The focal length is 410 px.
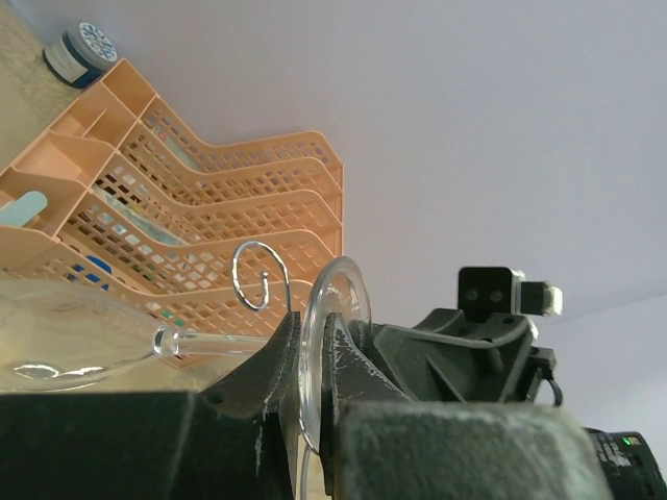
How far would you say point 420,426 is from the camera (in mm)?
31

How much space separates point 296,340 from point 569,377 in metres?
0.96

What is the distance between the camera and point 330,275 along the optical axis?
0.15 m

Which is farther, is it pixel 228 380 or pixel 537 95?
pixel 537 95

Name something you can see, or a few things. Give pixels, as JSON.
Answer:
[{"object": "clear wine glass", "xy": [73, 335]}]

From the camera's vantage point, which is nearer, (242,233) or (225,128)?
(242,233)

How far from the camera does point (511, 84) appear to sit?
0.62 metres

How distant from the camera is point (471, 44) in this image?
1.908ft

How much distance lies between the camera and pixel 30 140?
1.652 ft

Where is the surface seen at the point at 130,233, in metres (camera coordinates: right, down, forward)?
(-0.257, -0.025, 0.498)

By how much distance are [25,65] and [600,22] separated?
30.93 inches

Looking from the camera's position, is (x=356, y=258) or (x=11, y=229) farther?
(x=356, y=258)

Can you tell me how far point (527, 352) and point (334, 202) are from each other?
45.1 centimetres

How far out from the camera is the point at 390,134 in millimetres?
679

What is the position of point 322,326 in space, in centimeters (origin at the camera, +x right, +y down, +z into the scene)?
(-0.5, 2.4, 13.5)

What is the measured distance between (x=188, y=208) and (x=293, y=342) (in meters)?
0.52

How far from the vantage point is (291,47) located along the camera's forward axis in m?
0.59

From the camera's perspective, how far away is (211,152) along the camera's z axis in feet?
2.25
